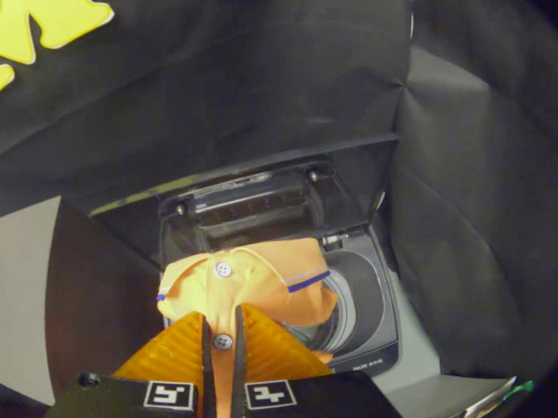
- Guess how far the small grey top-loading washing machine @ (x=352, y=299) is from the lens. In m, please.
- It's roughly 0.397 metres from the lens.
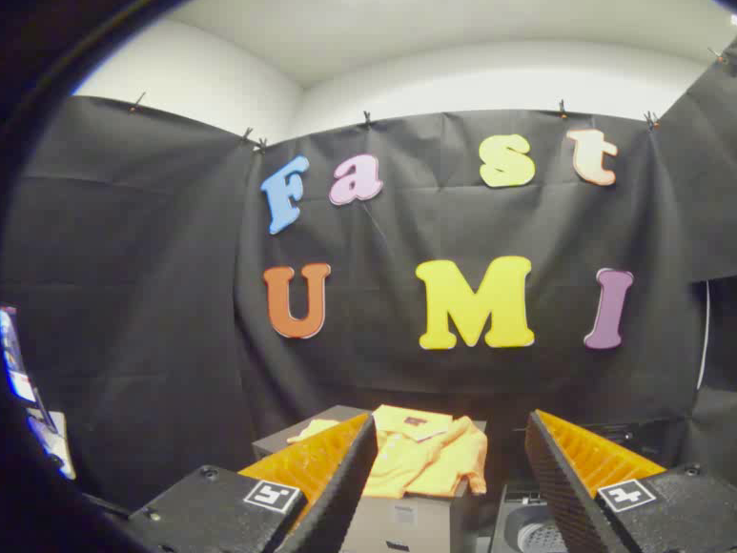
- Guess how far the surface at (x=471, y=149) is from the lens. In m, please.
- It's roughly 0.874 metres from the lens.
